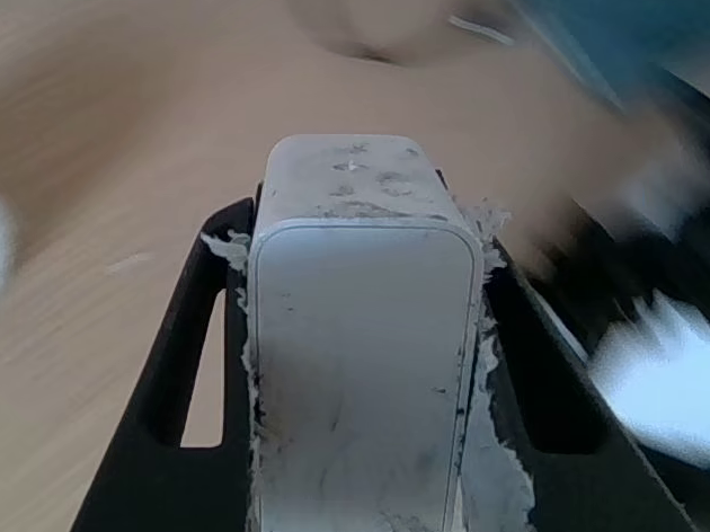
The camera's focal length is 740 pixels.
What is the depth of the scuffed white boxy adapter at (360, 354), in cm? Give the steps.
Actual size ≈ 3.3 cm
Endpoints: (248, 352), (474, 358)
Apparent size = √((474 - 248)² + (358 - 352)²) = 226 px
Depth = focal length · actual size / apparent size = 740 · 3.3 / 226 = 10.8 cm
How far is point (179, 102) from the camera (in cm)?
49.0
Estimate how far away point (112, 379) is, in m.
0.431
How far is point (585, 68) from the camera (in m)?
0.668
